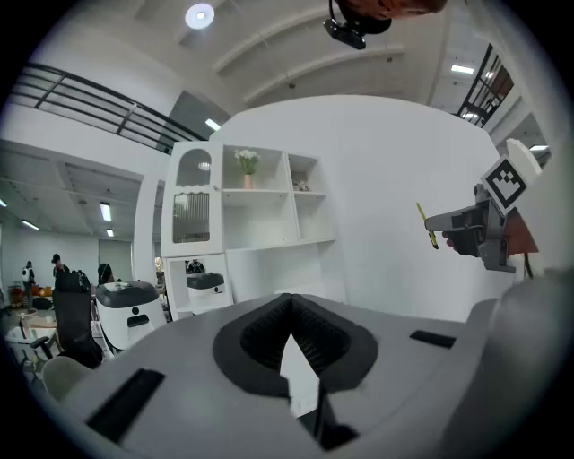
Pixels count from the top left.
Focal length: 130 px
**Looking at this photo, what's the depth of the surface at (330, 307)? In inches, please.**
Around 3.3 inches.

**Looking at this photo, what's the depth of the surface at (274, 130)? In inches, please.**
Around 59.1 inches.

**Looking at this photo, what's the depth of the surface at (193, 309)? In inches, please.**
Around 19.5 inches.

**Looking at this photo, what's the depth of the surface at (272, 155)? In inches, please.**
Around 34.3 inches.

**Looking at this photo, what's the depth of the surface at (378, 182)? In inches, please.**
Around 35.9 inches.

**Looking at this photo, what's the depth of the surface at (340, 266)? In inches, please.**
Around 33.7 inches.

